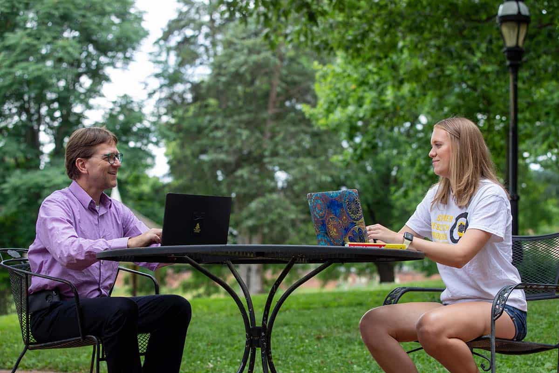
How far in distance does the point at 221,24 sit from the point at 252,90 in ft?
10.2

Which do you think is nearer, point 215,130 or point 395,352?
point 395,352

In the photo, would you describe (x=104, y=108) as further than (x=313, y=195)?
Yes

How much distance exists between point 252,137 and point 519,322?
75.5 ft

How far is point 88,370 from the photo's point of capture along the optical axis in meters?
5.40

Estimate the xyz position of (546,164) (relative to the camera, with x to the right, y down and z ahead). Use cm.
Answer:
(823, -67, 2072)

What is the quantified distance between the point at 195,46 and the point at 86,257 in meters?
25.3

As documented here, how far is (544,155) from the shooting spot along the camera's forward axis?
1916 cm

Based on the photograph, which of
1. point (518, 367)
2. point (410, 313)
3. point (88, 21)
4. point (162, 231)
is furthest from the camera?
point (88, 21)

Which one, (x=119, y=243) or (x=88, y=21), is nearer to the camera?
(x=119, y=243)

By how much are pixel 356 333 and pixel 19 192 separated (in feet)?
57.6

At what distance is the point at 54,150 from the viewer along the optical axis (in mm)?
23891

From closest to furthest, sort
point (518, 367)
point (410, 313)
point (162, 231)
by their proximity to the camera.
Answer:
point (162, 231)
point (410, 313)
point (518, 367)

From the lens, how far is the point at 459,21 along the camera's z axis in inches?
477

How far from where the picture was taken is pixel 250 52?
26.4 m

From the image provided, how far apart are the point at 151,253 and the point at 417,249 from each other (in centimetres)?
116

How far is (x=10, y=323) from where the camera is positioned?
9609 millimetres

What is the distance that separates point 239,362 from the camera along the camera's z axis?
5.70 m

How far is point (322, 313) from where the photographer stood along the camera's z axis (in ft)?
29.2

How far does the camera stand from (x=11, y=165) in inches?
903

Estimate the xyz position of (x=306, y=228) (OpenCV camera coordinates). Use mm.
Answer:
(1052, 1609, 25969)

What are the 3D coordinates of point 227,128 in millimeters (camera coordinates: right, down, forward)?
(-2024, -2242, 26219)

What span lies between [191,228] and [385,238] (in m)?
0.88
